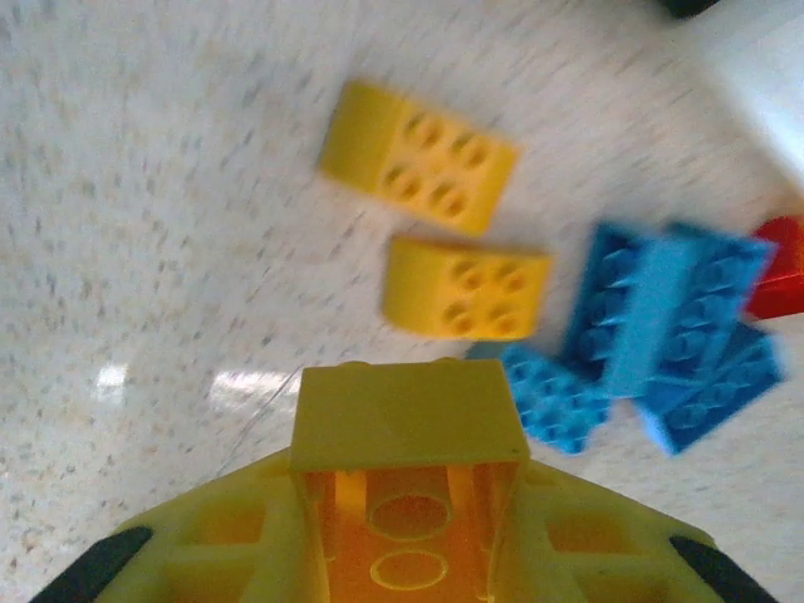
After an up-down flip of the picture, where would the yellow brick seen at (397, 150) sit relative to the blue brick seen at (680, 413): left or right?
left

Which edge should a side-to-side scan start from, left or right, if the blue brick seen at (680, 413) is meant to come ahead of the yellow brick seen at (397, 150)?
right

